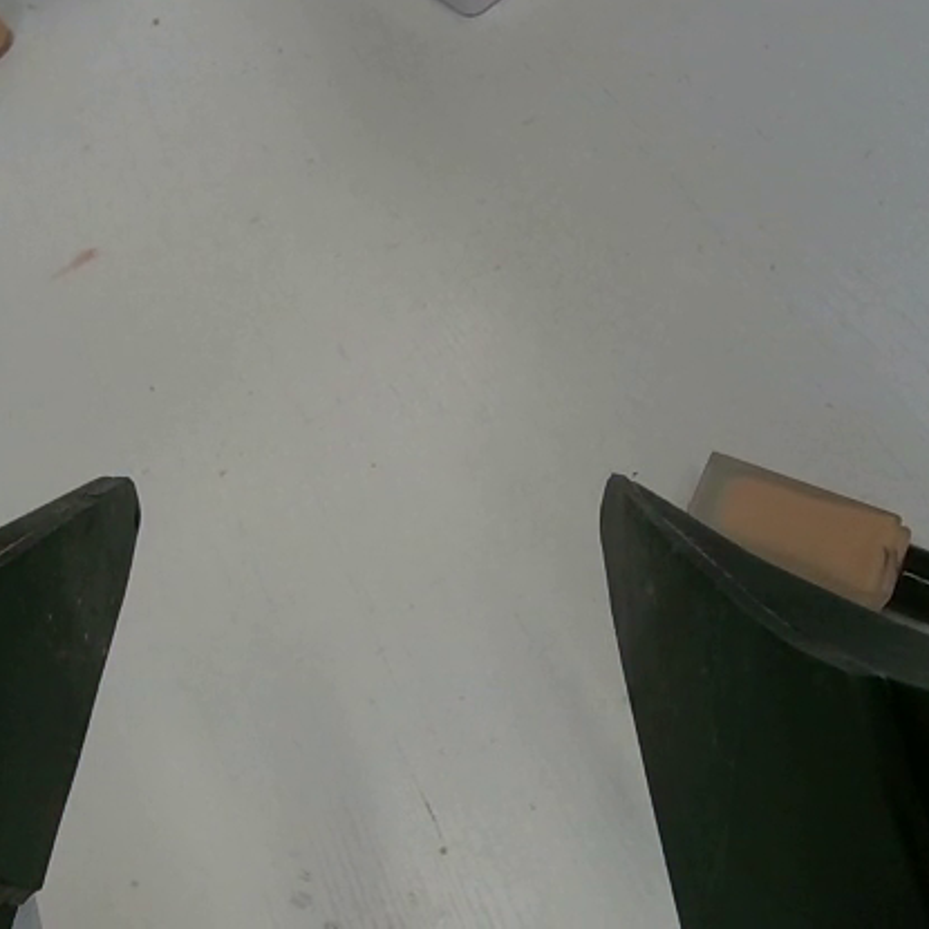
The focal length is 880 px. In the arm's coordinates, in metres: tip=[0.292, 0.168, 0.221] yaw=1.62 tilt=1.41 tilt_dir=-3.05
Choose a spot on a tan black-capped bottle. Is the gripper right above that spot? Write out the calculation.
Tan black-capped bottle: pixel (818, 533)
Going straight down, the gripper lands at: (519, 715)
Error right in the image ≈ 0.108 m
Error up in the image ≈ 0.049 m
Image right, in the arm's axes = (cos(yaw), sin(yaw)) = (cos(1.62), sin(1.62)) = (-0.049, 0.999)
Image up, in the arm's axes = (-sin(yaw), cos(yaw)) = (-0.999, -0.049)
Move = error right · image right + error up · image up = 0.108 · (-0.049, 0.999) + 0.049 · (-0.999, -0.049) = (-0.054, 0.105) m
New position = tip + move = (0.292, 0.168) + (-0.054, 0.105) = (0.238, 0.273) m
Distance to move = √((-0.054)² + 0.105²) = 0.118 m
Lined up (within 0.02 m)? 0.118 ≥ 0.02, so no
